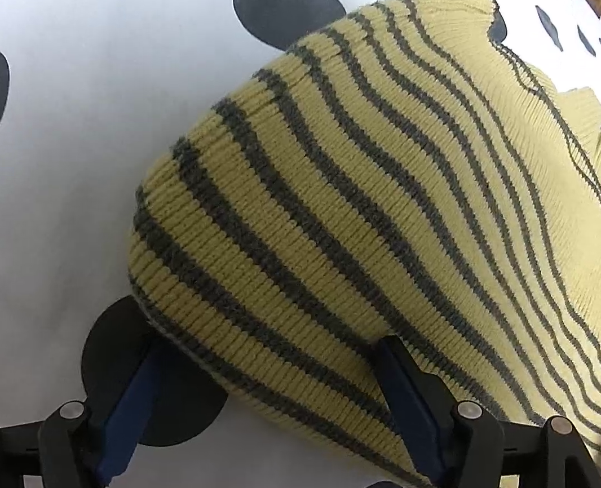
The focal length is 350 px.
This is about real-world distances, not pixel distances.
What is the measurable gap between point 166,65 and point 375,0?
0.162m

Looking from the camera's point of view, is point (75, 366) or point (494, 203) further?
point (494, 203)

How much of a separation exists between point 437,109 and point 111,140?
179 millimetres

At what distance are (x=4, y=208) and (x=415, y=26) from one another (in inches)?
10.33

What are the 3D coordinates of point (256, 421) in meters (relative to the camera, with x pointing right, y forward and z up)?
(-0.021, 0.159, -0.089)

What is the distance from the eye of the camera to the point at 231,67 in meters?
0.169

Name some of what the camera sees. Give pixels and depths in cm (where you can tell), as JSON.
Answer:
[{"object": "yellow-green knit sweater", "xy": [391, 218]}, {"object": "white bedsheet", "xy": [52, 150], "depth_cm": 13.4}]

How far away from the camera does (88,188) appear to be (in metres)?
0.141

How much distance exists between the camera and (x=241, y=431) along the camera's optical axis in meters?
0.157

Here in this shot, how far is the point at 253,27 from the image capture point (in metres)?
0.174

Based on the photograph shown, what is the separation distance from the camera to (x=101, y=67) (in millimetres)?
145

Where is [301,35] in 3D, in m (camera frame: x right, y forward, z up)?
(0.003, 0.185, 0.126)

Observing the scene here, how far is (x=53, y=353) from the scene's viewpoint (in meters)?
0.129

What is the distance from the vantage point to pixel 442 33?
0.650 feet

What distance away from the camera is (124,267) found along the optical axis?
5.71 inches

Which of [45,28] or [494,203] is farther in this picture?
[494,203]

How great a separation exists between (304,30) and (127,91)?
0.363ft
